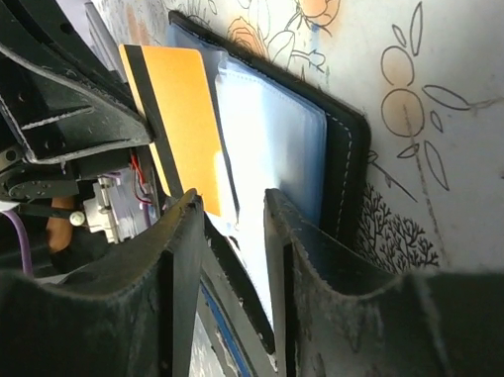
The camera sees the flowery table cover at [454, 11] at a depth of 7.5 centimeters.
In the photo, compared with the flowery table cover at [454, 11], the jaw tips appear lower.
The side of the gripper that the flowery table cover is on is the right.
